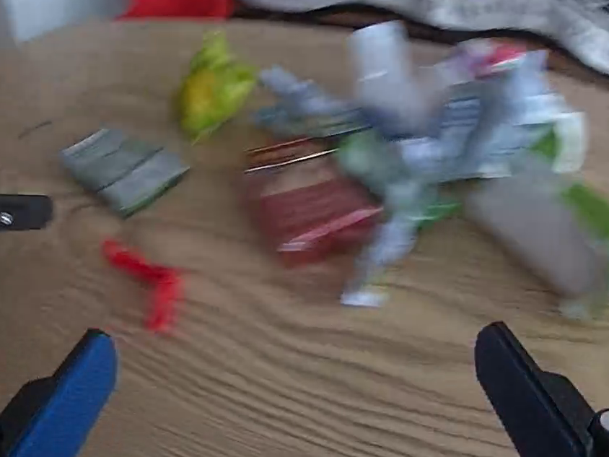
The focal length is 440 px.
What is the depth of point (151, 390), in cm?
20.2
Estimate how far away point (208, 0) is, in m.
1.009
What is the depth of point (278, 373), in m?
0.211
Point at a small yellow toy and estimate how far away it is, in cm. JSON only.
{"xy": [216, 86], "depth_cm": 33.1}
